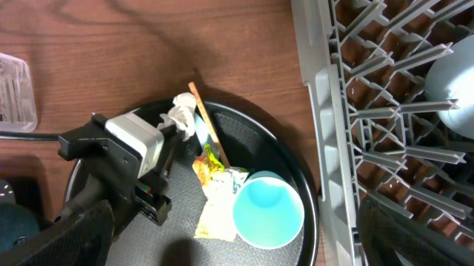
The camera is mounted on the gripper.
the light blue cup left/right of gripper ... right
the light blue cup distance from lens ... 317 millimeters
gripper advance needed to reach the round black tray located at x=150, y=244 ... 179 millimeters
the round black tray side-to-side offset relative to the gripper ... 126 millimeters to the left
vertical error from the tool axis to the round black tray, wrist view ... 228 millimeters down
